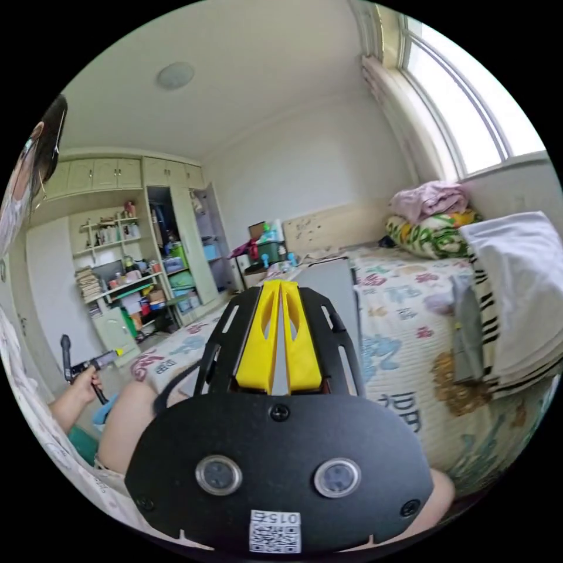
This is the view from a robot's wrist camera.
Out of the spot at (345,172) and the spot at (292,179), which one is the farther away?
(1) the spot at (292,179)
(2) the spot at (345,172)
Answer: (1)
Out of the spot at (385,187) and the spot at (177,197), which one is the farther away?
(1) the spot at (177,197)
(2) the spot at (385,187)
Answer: (1)
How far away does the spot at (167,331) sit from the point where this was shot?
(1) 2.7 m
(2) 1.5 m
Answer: (1)
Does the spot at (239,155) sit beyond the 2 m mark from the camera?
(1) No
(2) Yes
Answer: (2)
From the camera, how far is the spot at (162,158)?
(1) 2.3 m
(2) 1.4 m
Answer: (1)
